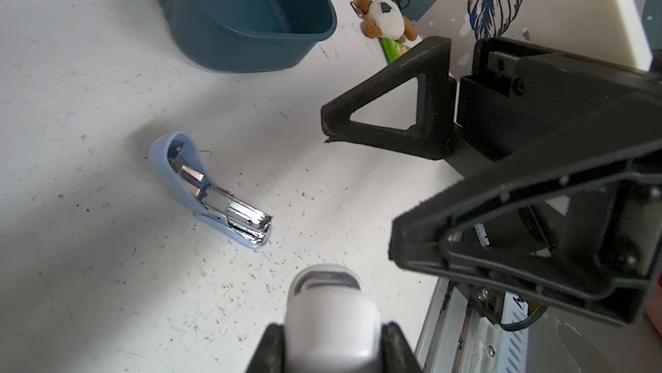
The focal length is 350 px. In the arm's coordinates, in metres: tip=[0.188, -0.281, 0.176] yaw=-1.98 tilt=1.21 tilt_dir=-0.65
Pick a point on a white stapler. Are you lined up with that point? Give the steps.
White stapler: pixel (331, 321)
Spot straight below the gripper: (327, 342)
Offset right in the image ≈ -0.008 m
Offset up in the image ≈ 0.002 m
Image right, in the arm's axes = (cos(yaw), sin(yaw)) = (cos(-1.98), sin(-1.98)) = (-0.398, -0.917)
Image up, in the arm's axes = (-sin(yaw), cos(yaw)) = (0.917, -0.398)
Move = offset right × image right + offset up × image up = -0.008 × (-0.398, -0.917) + 0.002 × (0.917, -0.398) = (0.005, 0.007) m
Target = tip + move = (0.188, -0.281) + (0.005, 0.007) = (0.193, -0.274) m
Length of the move = √(0.005² + 0.007²) = 0.009 m
Lined up (within 0.02 m)? 0.009 < 0.02, so yes
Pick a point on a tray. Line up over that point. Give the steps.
Tray: pixel (212, 39)
Spot straight below the gripper: (327, 342)
Offset right in the image ≈ -0.039 m
Offset up in the image ≈ 0.221 m
Image right, in the arm's axes = (cos(yaw), sin(yaw)) = (cos(-1.98), sin(-1.98)) = (-0.398, -0.917)
Image up, in the arm's axes = (-sin(yaw), cos(yaw)) = (0.917, -0.398)
Move = offset right × image right + offset up × image up = -0.039 × (-0.398, -0.917) + 0.221 × (0.917, -0.398) = (0.218, -0.052) m
Target = tip + move = (0.188, -0.281) + (0.218, -0.052) = (0.406, -0.333) m
Length of the move = √(0.218² + (-0.052)²) = 0.224 m
Lined up before moving (within 0.02 m)? 0.224 ≥ 0.02, so no
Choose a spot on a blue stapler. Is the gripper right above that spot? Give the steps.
Blue stapler: pixel (205, 193)
Spot straight below the gripper: (327, 342)
Offset right in the image ≈ -0.011 m
Offset up in the image ≈ 0.110 m
Image right, in the arm's axes = (cos(yaw), sin(yaw)) = (cos(-1.98), sin(-1.98)) = (-0.398, -0.917)
Image up, in the arm's axes = (-sin(yaw), cos(yaw)) = (0.917, -0.398)
Move = offset right × image right + offset up × image up = -0.011 × (-0.398, -0.917) + 0.110 × (0.917, -0.398) = (0.105, -0.034) m
Target = tip + move = (0.188, -0.281) + (0.105, -0.034) = (0.293, -0.315) m
Length of the move = √(0.105² + (-0.034)²) = 0.110 m
Lined up (within 0.02 m)? 0.110 ≥ 0.02, so no
